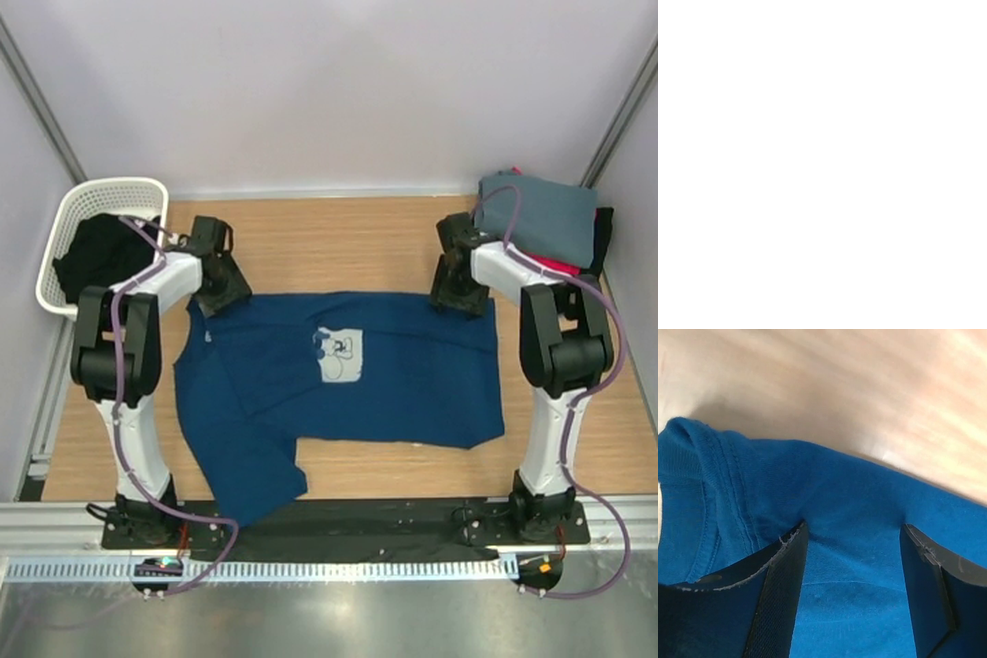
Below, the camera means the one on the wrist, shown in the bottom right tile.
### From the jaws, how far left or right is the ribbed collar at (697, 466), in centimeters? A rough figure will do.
Left 7 centimeters

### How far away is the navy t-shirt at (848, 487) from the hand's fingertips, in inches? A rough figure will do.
1 inch

